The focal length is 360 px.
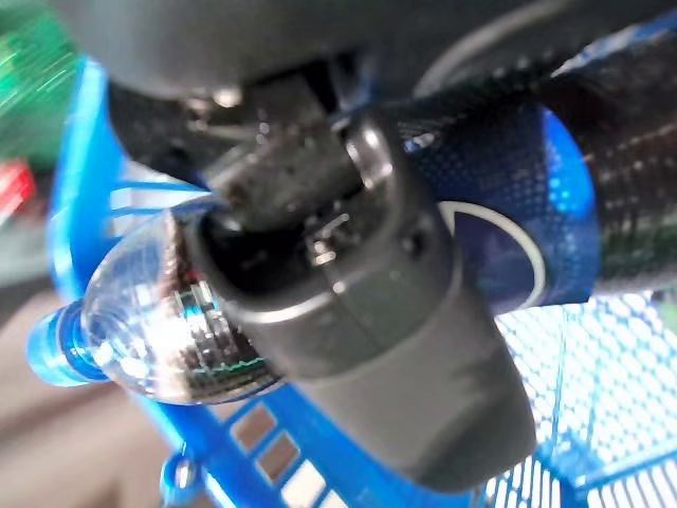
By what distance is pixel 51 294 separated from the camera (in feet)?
1.83

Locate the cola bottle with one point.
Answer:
(508, 242)
